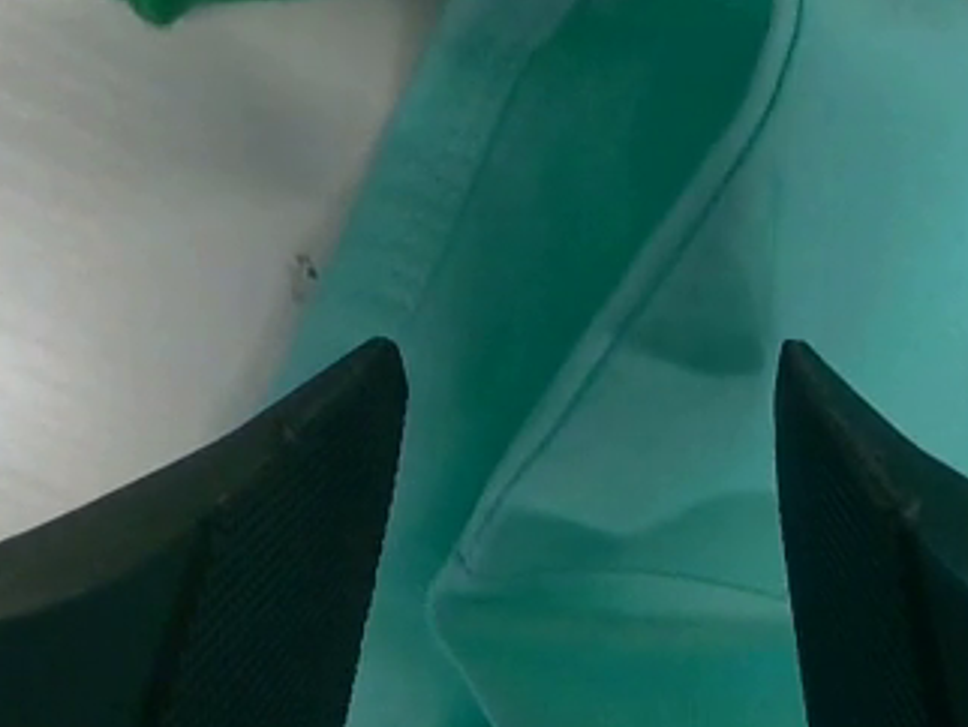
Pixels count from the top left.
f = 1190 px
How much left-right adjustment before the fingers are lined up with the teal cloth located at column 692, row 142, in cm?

1.4 cm to the right.

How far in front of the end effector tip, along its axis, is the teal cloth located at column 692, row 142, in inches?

1.1 in.

